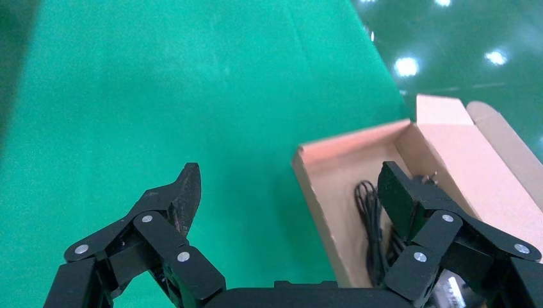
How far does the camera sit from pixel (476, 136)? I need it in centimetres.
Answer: approx. 45.3 cm
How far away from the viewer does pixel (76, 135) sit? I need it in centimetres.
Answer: approx. 36.8 cm
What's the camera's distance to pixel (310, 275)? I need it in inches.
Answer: approx. 12.7 in
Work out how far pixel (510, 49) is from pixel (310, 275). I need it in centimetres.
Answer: approx. 66.5 cm
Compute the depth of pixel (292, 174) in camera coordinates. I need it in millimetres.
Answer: approx. 384 mm
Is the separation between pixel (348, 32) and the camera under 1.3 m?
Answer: yes
